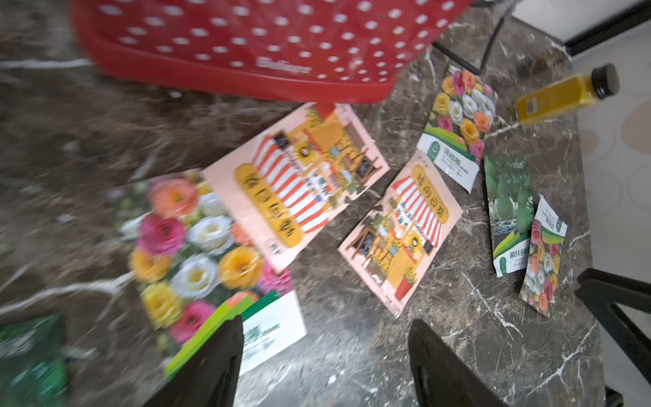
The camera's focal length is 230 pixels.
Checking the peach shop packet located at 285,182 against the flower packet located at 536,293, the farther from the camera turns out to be the flower packet.
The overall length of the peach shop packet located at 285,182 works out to 17.2 centimeters.
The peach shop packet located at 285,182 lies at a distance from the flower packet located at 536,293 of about 44.8 centimeters.
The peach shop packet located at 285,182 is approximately 11.0 centimeters in width.
